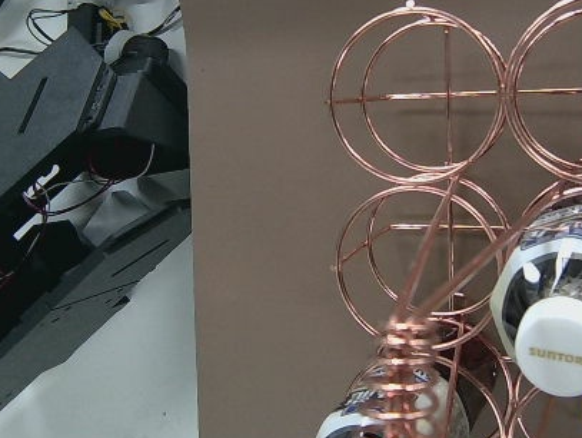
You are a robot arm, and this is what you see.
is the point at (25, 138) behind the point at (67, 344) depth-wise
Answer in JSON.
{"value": false}
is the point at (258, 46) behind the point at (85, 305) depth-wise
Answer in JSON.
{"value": false}
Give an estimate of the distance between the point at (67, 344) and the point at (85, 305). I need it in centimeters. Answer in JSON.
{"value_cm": 9.2}
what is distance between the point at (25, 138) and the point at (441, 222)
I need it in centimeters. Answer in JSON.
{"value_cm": 30.8}
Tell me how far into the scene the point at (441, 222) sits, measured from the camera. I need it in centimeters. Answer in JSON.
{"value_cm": 44.8}
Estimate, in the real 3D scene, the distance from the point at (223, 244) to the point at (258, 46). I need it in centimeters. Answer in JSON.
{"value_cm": 14.7}
